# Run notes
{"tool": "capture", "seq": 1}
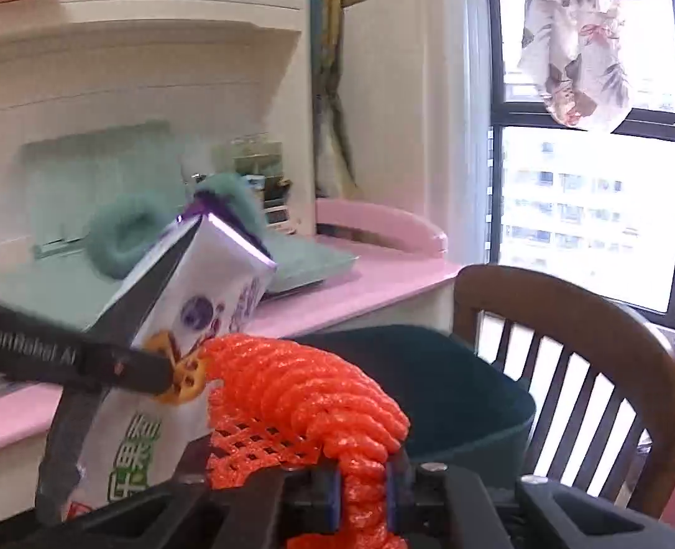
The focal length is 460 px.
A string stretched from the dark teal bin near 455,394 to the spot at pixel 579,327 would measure 170 millimeters.
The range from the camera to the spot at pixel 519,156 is 2393 millimeters.
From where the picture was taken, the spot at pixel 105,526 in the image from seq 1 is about 66 millimeters away.
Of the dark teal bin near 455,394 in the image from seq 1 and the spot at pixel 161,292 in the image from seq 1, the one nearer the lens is the spot at pixel 161,292 in the image from seq 1.
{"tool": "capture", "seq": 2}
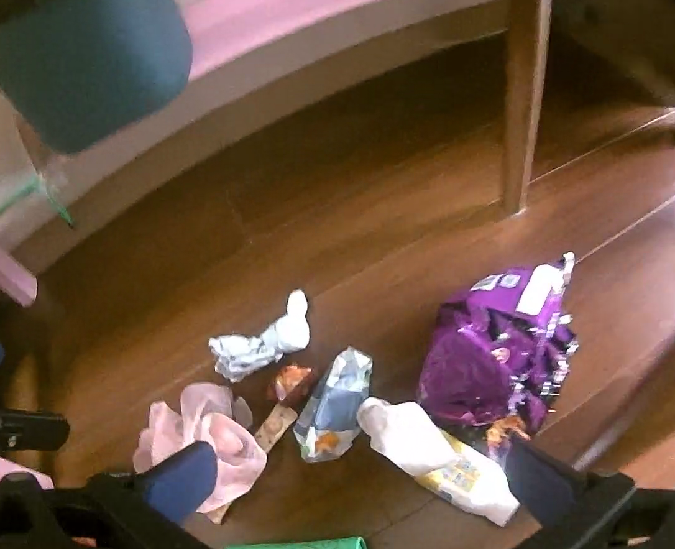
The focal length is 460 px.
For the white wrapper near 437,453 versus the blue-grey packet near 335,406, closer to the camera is the white wrapper.
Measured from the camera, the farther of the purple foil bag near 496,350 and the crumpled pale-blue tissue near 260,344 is the crumpled pale-blue tissue.
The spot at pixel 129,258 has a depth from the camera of 730 millimeters.
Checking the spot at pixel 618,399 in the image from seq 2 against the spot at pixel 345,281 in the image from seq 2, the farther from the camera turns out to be the spot at pixel 345,281 in the image from seq 2.
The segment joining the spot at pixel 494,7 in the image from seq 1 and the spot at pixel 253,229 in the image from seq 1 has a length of 2309 millimeters.
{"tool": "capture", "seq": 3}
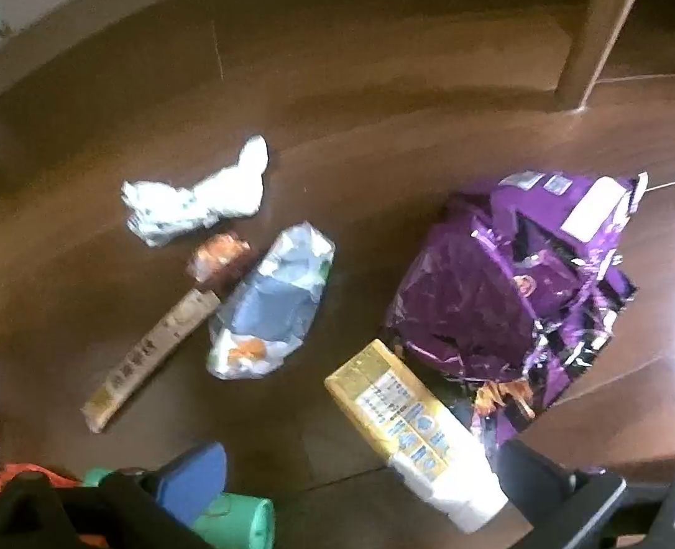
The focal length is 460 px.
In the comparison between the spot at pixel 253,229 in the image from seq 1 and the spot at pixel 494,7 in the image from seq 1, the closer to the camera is the spot at pixel 253,229 in the image from seq 1.
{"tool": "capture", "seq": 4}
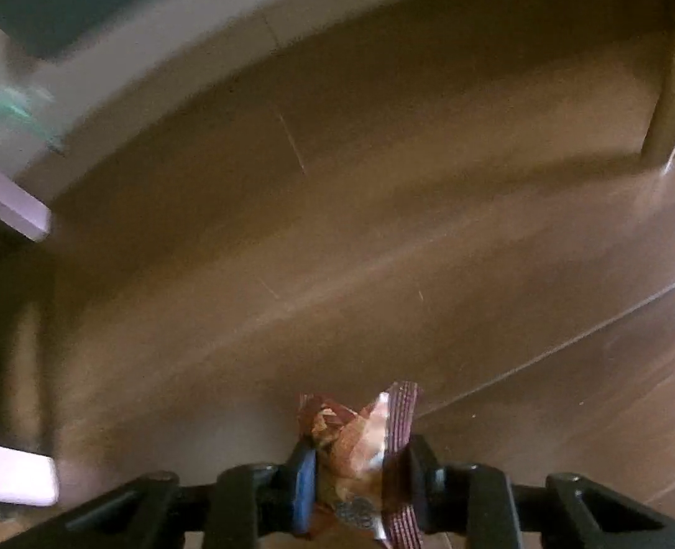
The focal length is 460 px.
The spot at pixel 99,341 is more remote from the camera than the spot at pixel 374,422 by 379 millimeters.
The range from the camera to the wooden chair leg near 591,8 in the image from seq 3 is 294 millimeters.
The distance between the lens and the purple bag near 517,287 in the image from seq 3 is 262 millimeters.
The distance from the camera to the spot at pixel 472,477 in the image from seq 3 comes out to 245 millimeters.
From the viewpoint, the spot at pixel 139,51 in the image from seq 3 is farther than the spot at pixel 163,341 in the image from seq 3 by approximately 187 millimeters.
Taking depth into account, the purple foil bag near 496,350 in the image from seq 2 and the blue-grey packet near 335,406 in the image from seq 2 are 168 millimeters apart.
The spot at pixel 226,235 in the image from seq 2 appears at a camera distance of 688 millimeters.
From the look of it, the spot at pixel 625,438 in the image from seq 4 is 282 millimeters from the camera.
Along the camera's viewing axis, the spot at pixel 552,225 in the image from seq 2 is 547 millimeters out.
